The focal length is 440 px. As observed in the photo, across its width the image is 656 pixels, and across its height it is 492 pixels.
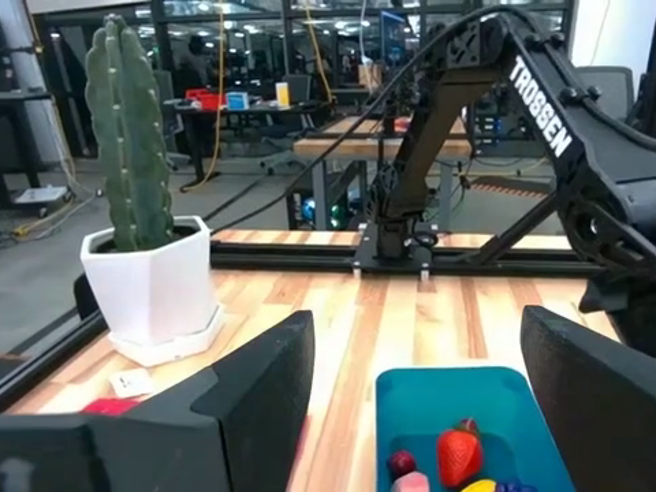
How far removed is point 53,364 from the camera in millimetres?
542

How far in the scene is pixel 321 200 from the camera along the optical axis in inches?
84.18

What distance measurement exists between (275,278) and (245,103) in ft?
12.373

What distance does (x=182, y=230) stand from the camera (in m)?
0.566

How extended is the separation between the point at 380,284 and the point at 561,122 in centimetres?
41.9

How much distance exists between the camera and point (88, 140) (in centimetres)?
511.1

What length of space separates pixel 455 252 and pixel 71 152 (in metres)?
5.192

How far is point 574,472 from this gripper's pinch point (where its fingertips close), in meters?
0.045

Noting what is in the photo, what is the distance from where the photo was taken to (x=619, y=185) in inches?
10.81

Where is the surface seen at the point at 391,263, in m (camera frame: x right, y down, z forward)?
(0.104, 0.028, 0.708)

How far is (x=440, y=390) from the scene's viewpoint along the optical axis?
0.383 m

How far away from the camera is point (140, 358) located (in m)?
0.532

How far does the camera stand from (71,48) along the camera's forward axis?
4.865m

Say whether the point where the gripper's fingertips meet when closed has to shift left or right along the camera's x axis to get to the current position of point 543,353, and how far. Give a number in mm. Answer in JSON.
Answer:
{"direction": "right", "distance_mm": 24}

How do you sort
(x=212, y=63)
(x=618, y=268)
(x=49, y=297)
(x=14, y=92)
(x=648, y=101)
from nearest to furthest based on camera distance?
(x=618, y=268)
(x=648, y=101)
(x=49, y=297)
(x=14, y=92)
(x=212, y=63)

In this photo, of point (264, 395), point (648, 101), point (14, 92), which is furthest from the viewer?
point (14, 92)

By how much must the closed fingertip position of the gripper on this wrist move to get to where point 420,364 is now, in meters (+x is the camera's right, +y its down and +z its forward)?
(0.085, 0.116, 0.391)

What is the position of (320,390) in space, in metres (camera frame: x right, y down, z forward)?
(-0.007, 0.153, 0.471)

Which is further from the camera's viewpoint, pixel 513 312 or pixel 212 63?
pixel 212 63

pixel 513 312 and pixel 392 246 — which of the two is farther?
pixel 392 246

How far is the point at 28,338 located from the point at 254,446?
2.520 m

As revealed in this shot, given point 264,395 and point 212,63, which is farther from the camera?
point 212,63

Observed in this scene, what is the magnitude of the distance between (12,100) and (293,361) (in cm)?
438.6

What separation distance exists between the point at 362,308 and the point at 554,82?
0.388 metres

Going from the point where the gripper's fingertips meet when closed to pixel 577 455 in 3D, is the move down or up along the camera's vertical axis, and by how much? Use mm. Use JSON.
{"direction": "down", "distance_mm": 19}

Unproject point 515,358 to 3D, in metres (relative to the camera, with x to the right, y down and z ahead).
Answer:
(0.219, 0.131, 0.493)

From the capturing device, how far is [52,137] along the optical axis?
14.507 feet
